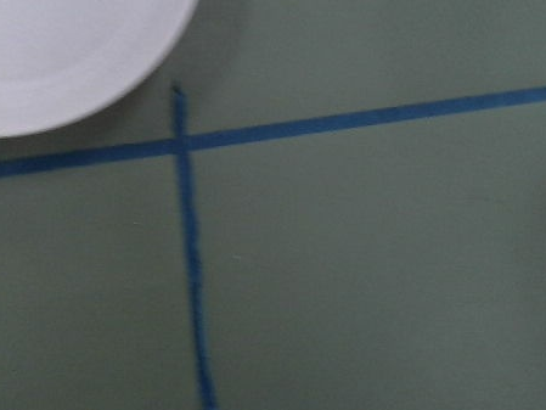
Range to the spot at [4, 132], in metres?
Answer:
0.294 m
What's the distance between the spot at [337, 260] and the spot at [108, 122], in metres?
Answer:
0.163 m
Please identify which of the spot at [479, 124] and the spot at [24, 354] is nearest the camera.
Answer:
the spot at [24, 354]
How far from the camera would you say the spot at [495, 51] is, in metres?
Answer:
0.380 m
